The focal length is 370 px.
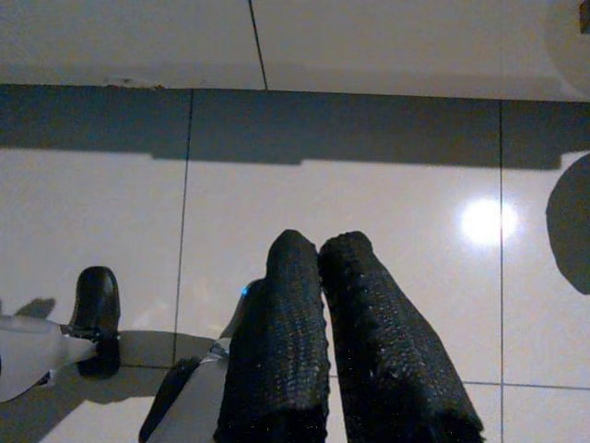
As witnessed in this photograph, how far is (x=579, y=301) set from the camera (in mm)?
628

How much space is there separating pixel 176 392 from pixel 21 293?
559mm

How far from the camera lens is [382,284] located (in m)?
0.070

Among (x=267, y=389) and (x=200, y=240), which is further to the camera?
(x=200, y=240)

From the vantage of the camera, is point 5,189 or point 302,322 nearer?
point 302,322

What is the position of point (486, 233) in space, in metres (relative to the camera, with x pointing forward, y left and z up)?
(0.649, -0.338, -0.029)

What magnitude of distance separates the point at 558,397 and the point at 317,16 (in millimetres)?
715

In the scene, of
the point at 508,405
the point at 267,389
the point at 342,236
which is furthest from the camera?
the point at 508,405

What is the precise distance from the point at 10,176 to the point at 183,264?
356mm

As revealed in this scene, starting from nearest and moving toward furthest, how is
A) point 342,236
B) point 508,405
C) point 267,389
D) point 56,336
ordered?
point 267,389 → point 342,236 → point 56,336 → point 508,405

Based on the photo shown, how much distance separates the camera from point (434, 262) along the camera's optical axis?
64.6cm

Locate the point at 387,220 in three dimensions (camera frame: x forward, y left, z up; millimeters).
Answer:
(649, -164, -5)

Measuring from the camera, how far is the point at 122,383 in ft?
2.069

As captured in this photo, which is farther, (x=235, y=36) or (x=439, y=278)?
(x=439, y=278)

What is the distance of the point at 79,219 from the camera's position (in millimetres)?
664

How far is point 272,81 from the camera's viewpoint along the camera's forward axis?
1.935ft

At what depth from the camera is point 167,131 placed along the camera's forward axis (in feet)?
2.215

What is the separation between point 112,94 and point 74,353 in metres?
0.451

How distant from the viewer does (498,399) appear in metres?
0.634

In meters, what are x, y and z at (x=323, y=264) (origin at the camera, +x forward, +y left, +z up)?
(0.088, -0.007, -0.011)

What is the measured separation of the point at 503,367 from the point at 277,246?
27.69 inches

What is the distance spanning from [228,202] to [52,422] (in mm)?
477

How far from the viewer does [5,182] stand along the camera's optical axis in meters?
0.668
